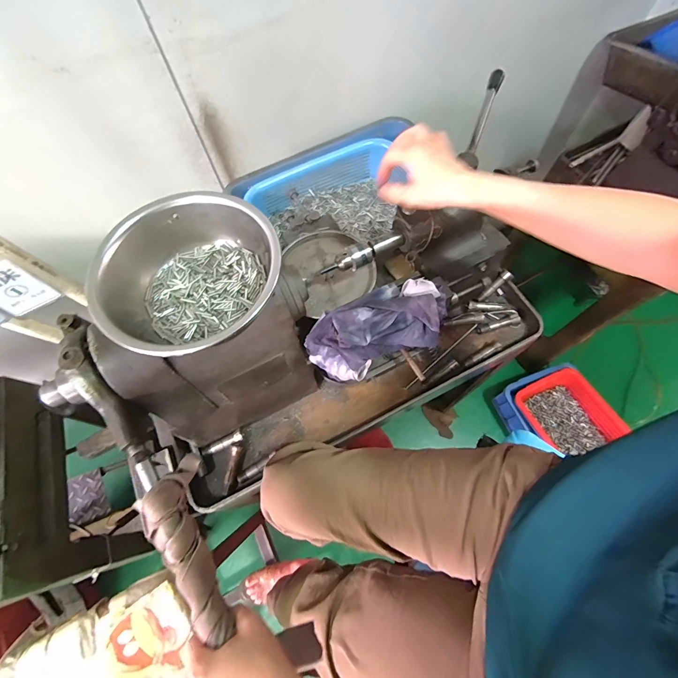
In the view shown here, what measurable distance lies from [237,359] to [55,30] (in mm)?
531

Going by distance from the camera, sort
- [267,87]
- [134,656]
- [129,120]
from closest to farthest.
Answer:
1. [134,656]
2. [129,120]
3. [267,87]

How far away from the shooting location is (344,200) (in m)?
0.724

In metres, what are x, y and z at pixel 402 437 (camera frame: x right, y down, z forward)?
(0.234, 0.362, 1.250)

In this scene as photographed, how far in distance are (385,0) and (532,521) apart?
99.8 cm

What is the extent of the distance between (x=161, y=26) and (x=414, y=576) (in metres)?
0.877

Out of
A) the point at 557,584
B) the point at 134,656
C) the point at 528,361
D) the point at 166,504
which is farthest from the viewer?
the point at 528,361

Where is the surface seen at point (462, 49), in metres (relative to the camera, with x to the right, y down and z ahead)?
(0.290, -0.682, 0.799)

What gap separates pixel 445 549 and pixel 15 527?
659 mm

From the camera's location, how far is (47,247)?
2.155 ft

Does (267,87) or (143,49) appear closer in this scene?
(143,49)

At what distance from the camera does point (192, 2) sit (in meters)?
0.504

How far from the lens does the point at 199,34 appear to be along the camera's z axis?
1.779 ft

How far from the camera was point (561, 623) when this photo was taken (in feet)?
0.895

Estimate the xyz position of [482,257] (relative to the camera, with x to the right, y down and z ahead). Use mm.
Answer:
(229, -130, 542)

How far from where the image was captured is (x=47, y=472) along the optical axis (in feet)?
2.135

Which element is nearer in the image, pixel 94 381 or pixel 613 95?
pixel 94 381

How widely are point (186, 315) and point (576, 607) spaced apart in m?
0.433

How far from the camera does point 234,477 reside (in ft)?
1.850

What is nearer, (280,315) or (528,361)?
(280,315)

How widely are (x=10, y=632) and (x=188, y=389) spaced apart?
3.200 ft

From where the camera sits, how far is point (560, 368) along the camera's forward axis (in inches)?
46.46

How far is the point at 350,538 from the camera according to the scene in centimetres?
42.8
